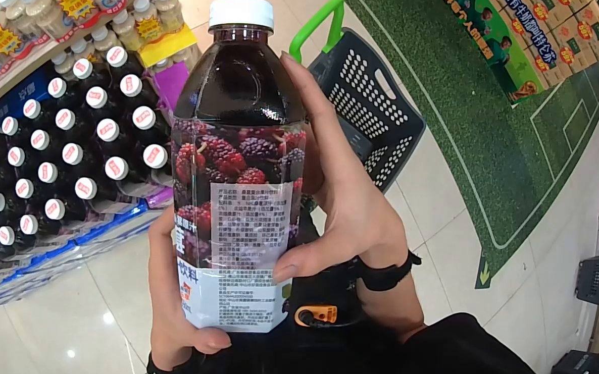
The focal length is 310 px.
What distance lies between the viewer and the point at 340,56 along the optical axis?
3.520ft

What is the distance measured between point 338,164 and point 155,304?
0.193 meters

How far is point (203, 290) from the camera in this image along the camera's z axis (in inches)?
7.19

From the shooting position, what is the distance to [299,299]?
1.135ft

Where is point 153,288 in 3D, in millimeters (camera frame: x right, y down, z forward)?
(-116, 87, 225)

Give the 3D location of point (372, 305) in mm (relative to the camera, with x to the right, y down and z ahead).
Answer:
(85, 134, 327)

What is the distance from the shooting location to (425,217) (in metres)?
1.658

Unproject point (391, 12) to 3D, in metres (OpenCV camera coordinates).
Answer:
(0.658, -1.127, 1.758)

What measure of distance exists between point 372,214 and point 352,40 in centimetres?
91.9

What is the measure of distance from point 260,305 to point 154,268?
0.092 m

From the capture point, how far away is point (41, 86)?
0.656 metres

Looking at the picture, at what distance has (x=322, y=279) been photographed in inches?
15.17

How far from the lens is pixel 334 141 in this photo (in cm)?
19.6

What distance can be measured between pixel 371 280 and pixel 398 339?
0.089 meters

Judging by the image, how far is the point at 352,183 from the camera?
20.6cm

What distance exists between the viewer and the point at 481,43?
189.4cm

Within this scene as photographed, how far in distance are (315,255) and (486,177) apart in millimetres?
2066
